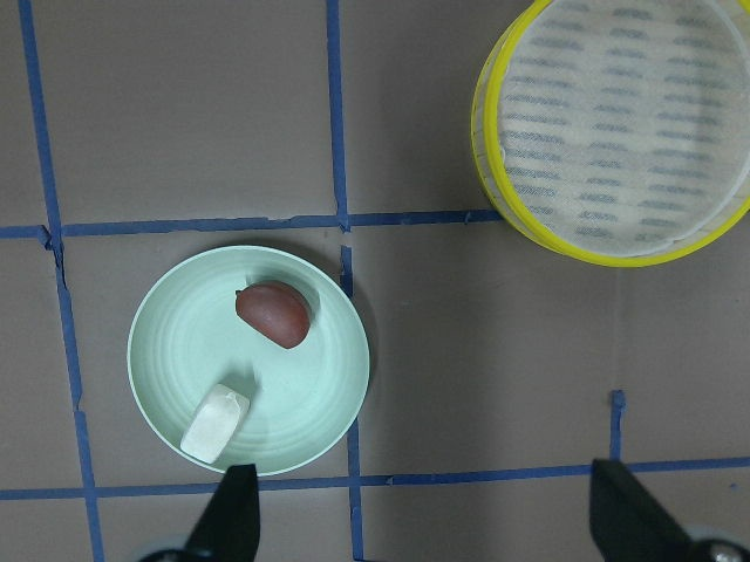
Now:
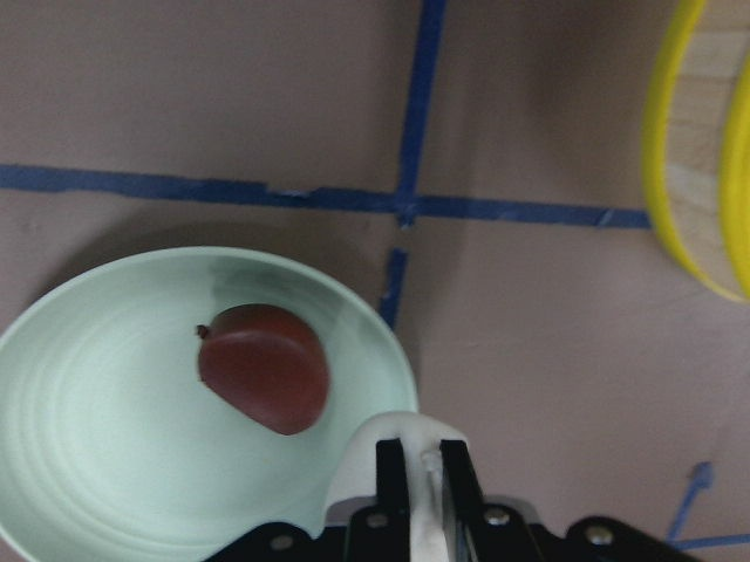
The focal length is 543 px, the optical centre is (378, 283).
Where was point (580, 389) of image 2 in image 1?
[488, 331]
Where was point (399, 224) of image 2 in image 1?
[342, 231]
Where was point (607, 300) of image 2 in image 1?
[487, 267]
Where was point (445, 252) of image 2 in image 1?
[373, 245]
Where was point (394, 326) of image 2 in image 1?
[350, 292]
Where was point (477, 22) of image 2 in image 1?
[363, 121]
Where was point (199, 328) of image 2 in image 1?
[237, 291]
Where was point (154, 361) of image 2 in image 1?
[218, 321]
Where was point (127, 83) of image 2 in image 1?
[198, 176]
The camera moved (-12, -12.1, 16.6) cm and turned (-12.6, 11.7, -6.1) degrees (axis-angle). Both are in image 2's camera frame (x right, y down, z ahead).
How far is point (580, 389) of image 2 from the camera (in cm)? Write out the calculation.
Same point in image 1: (488, 331)
Lens distortion: small
With the camera's turn undone = (488, 331) rotated by (12.6, -11.7, 6.1) degrees = (376, 216)
Disparity in x = 376 - 580 = -204 px
Pixels from centre = 376 - 378 = -2 px
Depth = (focal length * move right - pixels from centre * move ahead) / disparity = (543 * (-12) - (-2) * 16.6) / (-204) = (-6516 - (-33.2)) / (-204) = -6482.8 / (-204) = 31.8 cm
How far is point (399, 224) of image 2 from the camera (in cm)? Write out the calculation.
Same point in image 1: (342, 231)
Lens distortion: small
With the camera's turn undone = (342, 231) rotated by (12.6, -11.7, 6.1) degrees = (236, 91)
Disparity in x = 236 - 399 = -163 px
Pixels from centre = 236 - 378 = -142 px
Depth = (focal length * move right - pixels from centre * move ahead) / disparity = (543 * (-12) - (-142) * 16.6) / (-163) = (-6516 - (-2357.2)) / (-163) = -4158.8 / (-163) = 25.5 cm
